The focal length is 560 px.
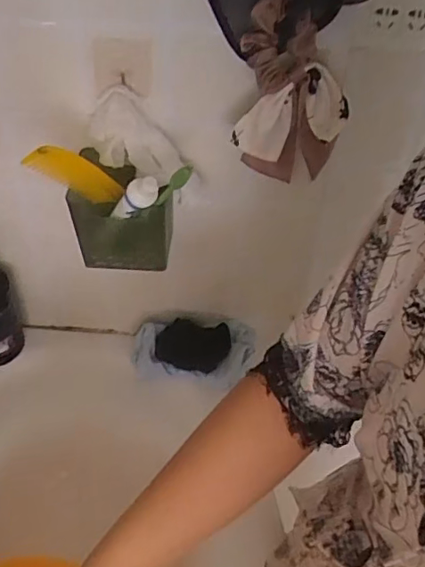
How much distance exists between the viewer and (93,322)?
0.83 meters

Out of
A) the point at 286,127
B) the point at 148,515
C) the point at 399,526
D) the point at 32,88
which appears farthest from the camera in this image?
the point at 32,88

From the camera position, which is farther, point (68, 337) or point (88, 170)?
point (68, 337)

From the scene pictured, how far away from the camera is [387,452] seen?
314 millimetres

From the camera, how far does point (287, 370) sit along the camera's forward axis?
1.375ft

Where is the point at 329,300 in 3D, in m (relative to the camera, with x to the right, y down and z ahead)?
(0.081, 0.012, 0.386)

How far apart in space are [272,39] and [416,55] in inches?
9.82

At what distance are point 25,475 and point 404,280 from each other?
58.8 cm

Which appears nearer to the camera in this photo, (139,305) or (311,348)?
(311,348)

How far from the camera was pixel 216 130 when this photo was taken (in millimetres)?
634

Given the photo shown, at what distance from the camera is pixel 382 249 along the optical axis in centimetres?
33.1

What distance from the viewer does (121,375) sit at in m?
0.82

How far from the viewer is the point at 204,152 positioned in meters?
0.62

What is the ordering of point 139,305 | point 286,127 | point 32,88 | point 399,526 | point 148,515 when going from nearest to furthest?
point 399,526
point 148,515
point 286,127
point 32,88
point 139,305

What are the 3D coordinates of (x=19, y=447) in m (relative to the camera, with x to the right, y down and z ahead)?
(-0.253, 0.213, 0.740)

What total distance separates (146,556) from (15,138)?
45.3cm

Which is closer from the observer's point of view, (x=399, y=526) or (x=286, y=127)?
(x=399, y=526)

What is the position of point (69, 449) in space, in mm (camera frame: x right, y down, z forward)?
(-190, 221, 755)

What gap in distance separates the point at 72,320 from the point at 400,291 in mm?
601

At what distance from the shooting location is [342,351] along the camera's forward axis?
37.5 cm

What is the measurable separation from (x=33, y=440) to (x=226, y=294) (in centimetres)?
32.2

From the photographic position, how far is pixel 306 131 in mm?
559

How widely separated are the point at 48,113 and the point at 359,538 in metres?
0.52
